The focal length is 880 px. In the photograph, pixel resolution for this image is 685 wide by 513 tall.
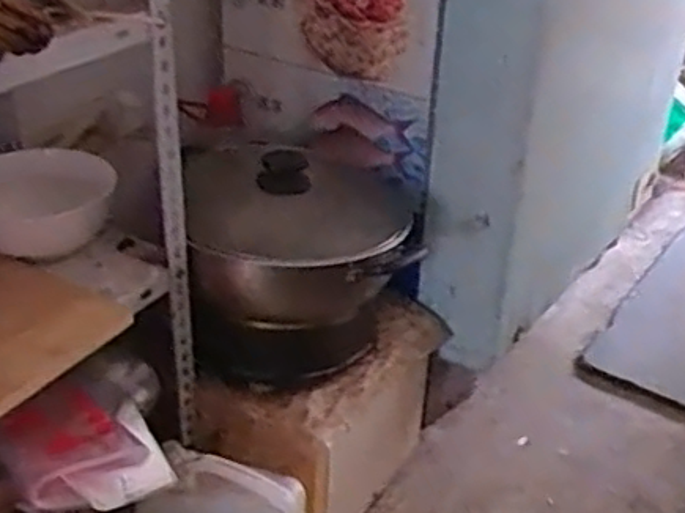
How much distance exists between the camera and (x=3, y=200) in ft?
3.417

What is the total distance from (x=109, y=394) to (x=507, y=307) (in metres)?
0.610

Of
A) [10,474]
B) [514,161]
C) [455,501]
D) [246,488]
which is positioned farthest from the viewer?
[455,501]

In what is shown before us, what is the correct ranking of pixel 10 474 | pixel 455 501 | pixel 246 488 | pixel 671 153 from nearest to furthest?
pixel 10 474 → pixel 246 488 → pixel 455 501 → pixel 671 153

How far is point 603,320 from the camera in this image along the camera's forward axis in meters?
1.878

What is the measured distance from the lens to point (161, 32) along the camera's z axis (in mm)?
891

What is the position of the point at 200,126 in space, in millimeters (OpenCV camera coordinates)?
(-211, -193, 1318)

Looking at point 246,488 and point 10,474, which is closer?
point 10,474

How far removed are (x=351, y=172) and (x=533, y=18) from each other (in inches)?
13.34

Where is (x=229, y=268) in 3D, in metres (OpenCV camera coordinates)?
(-0.137, 0.014, 1.072)

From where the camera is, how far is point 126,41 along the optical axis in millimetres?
875

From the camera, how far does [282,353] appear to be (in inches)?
45.67

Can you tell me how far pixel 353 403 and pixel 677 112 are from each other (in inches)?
47.72

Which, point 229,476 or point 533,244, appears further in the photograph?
point 533,244

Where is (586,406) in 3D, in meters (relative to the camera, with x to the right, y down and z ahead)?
(0.458, 0.282, 1.649)

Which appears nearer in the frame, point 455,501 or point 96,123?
point 96,123

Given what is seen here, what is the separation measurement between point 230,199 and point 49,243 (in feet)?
0.753

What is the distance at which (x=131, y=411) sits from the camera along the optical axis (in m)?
1.017

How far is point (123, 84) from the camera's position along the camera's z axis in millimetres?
1207

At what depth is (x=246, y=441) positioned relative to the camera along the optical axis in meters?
1.143

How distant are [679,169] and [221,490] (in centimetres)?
171.6

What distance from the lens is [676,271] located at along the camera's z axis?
2.065 meters

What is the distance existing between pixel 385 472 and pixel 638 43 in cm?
93.2
